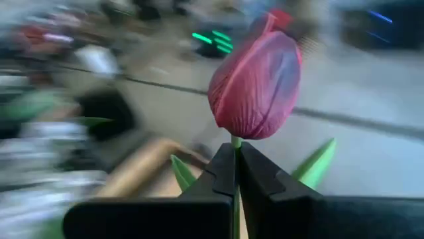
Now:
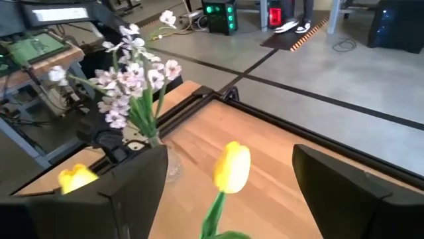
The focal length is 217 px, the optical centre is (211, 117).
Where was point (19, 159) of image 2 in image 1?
hidden
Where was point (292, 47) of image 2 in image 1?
hidden
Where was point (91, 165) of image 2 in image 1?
out of view
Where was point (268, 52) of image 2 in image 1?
hidden
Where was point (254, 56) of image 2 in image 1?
hidden
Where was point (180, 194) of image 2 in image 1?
out of view
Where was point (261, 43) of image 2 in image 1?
hidden
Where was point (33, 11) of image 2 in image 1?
out of view
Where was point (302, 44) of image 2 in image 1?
hidden
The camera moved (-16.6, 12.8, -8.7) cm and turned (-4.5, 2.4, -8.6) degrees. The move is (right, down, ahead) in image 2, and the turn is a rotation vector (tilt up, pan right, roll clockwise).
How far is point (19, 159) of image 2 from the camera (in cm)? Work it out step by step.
Match in image 1: hidden, so can't triangulate
Depth ≈ 199.0 cm
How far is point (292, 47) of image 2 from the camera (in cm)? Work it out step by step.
Match in image 1: hidden, so can't triangulate
Depth ≈ 268.7 cm
